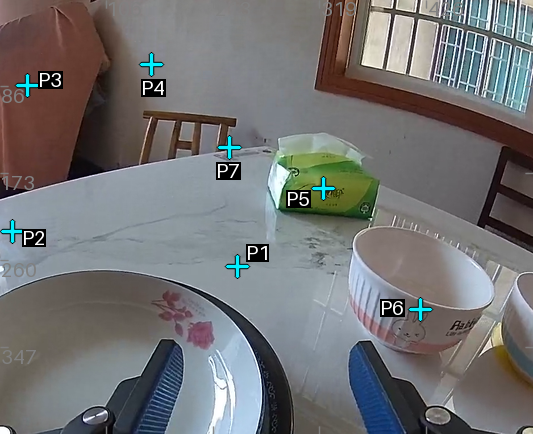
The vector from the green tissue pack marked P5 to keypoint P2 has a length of 0.37 m.
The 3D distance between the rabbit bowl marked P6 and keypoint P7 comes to 1.43 m.
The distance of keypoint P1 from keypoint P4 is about 1.79 m.
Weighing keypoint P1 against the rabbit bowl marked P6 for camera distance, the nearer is the rabbit bowl marked P6.
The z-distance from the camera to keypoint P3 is 1.55 m.
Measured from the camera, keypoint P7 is 1.55 m away.
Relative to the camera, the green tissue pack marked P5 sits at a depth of 0.44 m.
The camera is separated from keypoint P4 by 1.74 m.
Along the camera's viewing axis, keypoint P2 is 0.31 m out.
